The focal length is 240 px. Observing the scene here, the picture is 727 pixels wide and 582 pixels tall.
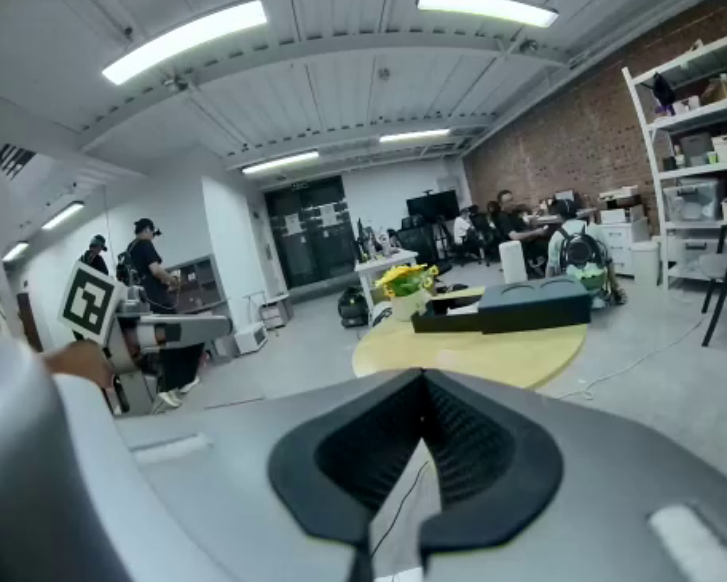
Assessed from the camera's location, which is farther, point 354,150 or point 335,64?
point 354,150

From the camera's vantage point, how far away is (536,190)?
3.011 metres

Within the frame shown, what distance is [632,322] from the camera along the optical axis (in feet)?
3.561

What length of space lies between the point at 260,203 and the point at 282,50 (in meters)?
3.710

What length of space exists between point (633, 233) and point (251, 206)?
6.001m

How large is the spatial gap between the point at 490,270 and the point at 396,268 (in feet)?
11.496

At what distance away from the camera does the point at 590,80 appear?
1336mm

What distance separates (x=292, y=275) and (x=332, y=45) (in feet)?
13.527

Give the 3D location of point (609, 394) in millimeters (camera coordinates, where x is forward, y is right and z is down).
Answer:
(795, 1190, 603)

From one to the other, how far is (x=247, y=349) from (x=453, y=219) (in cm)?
431.3

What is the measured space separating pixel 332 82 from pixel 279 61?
2.846ft

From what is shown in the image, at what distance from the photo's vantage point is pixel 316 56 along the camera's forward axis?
1.593 m

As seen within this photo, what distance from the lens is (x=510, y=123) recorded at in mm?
3033

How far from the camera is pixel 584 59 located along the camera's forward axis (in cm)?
121.9

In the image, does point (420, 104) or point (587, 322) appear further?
point (420, 104)

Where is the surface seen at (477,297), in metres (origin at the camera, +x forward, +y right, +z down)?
(0.630, 0.319, 0.025)

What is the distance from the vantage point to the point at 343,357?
8.025ft

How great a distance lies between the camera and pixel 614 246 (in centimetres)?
160.0

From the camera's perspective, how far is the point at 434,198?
4.587 metres

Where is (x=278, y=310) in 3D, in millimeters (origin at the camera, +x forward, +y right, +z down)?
(4022, -1395, 326)

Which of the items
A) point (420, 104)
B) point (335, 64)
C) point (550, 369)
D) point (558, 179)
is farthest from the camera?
point (420, 104)

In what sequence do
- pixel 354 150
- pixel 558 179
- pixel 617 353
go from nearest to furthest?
pixel 617 353 < pixel 558 179 < pixel 354 150
